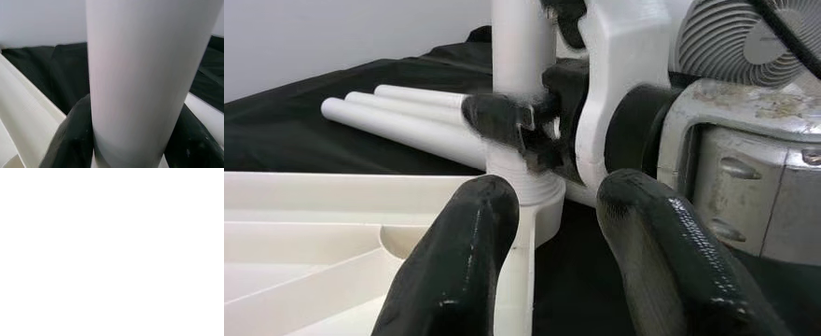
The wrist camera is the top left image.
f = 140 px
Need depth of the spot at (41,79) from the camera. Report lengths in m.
The spot at (41,79) sits about 0.239 m away.

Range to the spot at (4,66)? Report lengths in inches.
10.7 in, roughly.

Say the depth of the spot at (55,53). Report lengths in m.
About 0.343 m from the camera.

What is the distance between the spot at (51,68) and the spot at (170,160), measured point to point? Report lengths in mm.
Estimated: 264 mm.

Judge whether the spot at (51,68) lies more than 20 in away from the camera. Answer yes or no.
No.

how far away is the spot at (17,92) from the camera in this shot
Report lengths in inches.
7.8 in from the camera.

